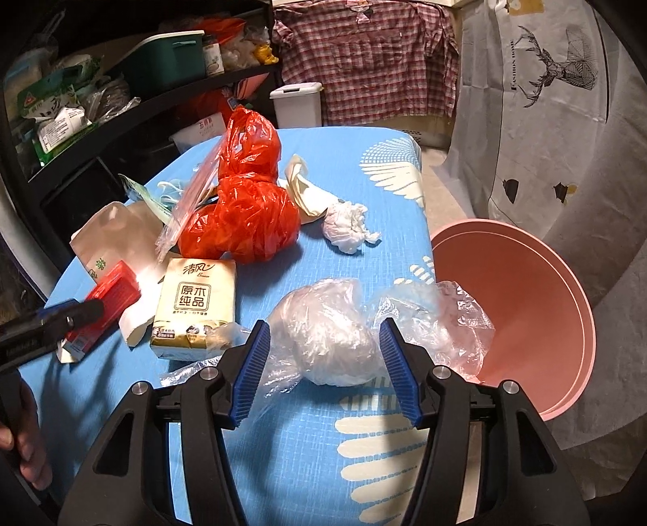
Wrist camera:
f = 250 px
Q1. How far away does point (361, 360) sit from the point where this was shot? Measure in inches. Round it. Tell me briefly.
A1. Point (361, 360) appears at a camera distance of 4 inches.

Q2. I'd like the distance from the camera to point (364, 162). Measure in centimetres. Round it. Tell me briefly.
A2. Point (364, 162) has a depth from the camera of 32 centimetres.

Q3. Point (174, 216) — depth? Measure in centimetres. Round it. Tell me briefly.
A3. The z-distance from the camera to point (174, 216) is 16 centimetres.

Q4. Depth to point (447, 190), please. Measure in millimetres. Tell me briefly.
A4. The z-distance from the camera to point (447, 190) is 837 millimetres.

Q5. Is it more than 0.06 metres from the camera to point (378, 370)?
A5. Yes.

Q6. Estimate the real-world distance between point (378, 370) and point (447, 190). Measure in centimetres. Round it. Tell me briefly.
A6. The distance of point (378, 370) from point (447, 190) is about 92 centimetres.

